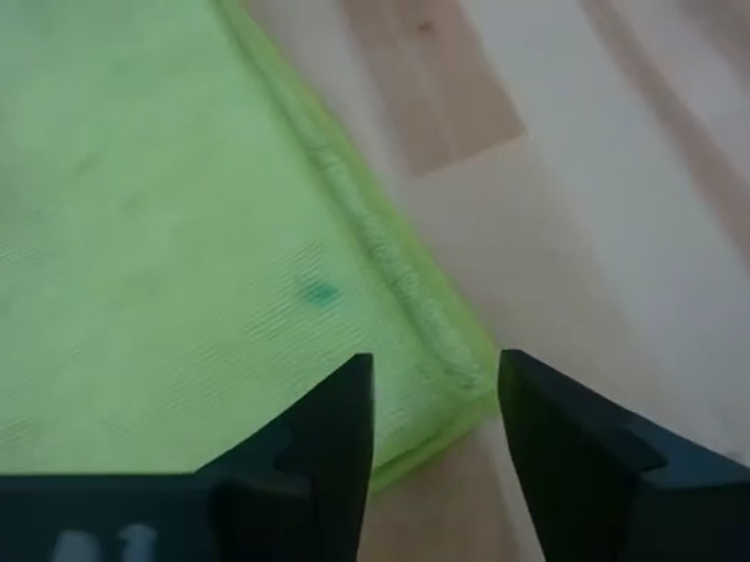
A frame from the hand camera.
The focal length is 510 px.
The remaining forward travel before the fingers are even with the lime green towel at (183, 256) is 66 mm.
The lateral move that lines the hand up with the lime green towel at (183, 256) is 79 mm to the left.
